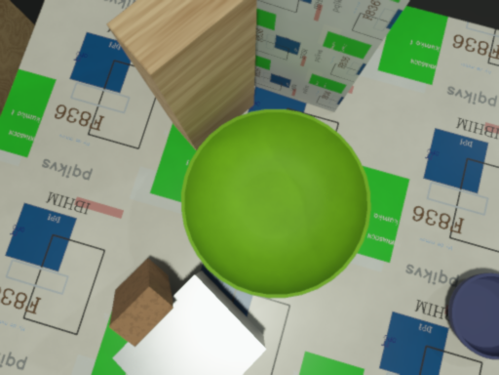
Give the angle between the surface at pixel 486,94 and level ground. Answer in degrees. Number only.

0

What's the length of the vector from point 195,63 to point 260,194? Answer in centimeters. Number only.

18

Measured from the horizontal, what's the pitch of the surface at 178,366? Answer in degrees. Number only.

0

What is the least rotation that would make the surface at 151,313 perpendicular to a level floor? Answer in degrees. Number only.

68

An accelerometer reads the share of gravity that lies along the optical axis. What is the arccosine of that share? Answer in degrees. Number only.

7

